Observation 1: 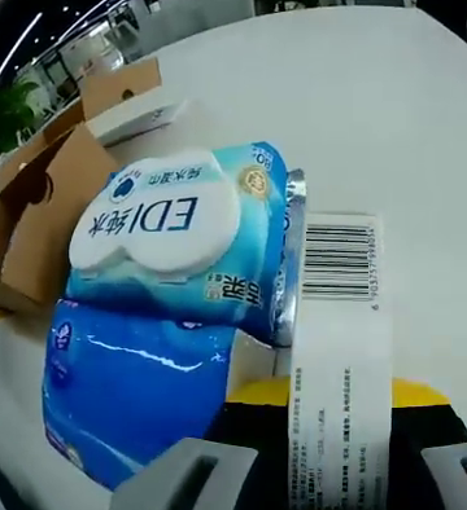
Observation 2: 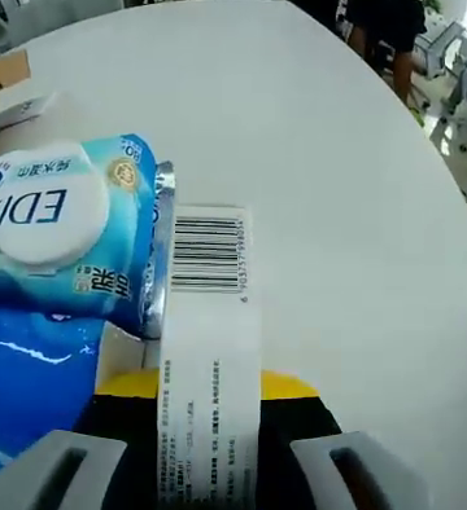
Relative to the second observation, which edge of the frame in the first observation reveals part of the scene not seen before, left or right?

Left.

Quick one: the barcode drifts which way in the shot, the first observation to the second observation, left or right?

Left.

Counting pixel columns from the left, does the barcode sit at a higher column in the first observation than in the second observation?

Yes.

